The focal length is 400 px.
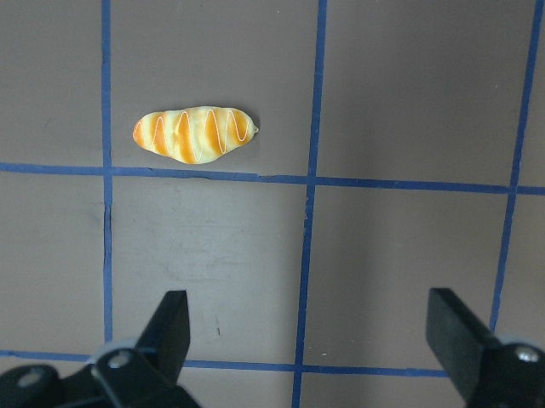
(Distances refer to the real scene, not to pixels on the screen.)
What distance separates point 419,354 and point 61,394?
484 millimetres

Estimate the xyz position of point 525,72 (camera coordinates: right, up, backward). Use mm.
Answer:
(277, 147, -447)

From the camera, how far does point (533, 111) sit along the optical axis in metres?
0.453

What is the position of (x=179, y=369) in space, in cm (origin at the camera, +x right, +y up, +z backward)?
(-3.3, -5.4, -12.9)

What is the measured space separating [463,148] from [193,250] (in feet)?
1.106

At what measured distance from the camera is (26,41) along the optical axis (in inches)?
17.30

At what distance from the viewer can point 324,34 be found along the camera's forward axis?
0.440 m

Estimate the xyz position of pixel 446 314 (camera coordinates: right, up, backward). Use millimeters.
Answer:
(54, -36, -128)

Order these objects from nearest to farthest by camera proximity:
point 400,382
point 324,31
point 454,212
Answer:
point 324,31 < point 454,212 < point 400,382

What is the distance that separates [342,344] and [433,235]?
17.5cm

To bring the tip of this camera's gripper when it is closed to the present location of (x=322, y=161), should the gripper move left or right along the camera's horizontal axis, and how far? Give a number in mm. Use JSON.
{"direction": "right", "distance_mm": 38}

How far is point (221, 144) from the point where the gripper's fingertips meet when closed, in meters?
0.298

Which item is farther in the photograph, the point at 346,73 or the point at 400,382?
the point at 400,382

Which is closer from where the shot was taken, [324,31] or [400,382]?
[324,31]

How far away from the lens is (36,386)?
8.9 cm

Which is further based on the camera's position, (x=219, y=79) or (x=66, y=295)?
(x=66, y=295)

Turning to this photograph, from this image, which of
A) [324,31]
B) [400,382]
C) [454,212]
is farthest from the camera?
[400,382]

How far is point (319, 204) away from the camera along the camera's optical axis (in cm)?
46.8

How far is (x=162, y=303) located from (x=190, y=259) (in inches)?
14.00

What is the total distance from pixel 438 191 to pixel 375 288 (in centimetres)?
13.7

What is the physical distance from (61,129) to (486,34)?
1.607 ft

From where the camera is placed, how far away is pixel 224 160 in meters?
0.459

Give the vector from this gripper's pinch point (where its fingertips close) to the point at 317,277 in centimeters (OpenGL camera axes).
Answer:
(3.4, -5.2, -32.2)

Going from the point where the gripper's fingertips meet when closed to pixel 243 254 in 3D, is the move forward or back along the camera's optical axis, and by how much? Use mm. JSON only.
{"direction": "forward", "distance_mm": 318}

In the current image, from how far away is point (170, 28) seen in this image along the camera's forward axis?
43.8cm

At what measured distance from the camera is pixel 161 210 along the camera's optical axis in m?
0.468

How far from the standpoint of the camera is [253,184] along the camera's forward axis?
1.523 feet
